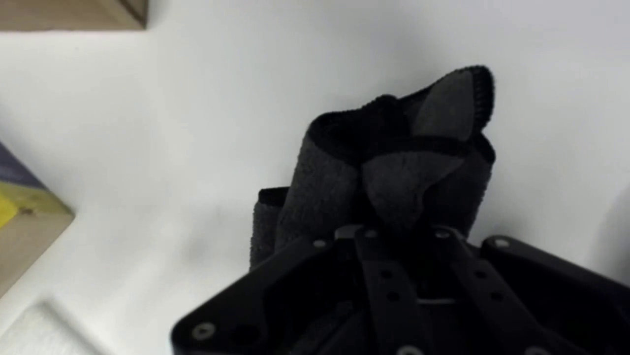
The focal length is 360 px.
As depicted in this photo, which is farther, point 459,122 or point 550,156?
point 550,156

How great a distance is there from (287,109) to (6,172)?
0.153 meters

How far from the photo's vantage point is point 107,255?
0.209 m

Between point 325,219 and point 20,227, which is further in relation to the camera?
point 20,227

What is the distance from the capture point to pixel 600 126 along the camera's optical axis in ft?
0.687

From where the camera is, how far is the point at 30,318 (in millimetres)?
207

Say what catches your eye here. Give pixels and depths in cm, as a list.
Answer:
- towel [320, 183]: 13.7 cm

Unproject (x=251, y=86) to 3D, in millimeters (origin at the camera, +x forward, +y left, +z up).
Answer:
(219, 40, 56)

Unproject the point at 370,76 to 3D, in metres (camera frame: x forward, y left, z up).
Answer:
(0.217, -0.032, 0.062)

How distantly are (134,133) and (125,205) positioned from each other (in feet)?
0.143

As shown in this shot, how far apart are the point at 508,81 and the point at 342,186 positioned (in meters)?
0.144

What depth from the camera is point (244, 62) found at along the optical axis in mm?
221

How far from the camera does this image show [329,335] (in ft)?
0.286

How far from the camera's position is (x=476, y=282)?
0.310 feet

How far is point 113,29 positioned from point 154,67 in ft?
0.116

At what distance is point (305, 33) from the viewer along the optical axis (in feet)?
0.730

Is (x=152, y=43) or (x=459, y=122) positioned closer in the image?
(x=459, y=122)

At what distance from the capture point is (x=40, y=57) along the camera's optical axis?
0.224 meters
